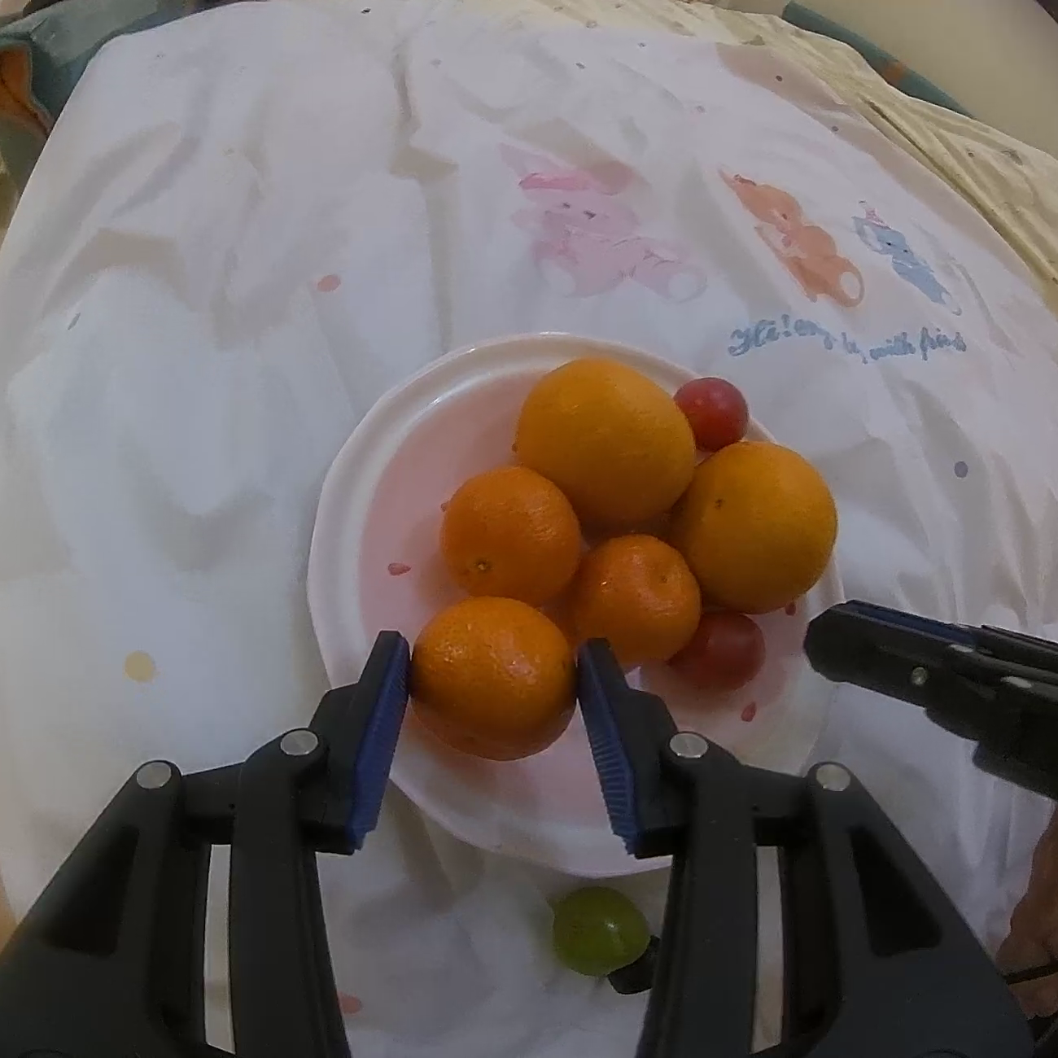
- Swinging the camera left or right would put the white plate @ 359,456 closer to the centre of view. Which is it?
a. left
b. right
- a
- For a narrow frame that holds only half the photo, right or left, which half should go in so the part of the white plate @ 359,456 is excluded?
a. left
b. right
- b
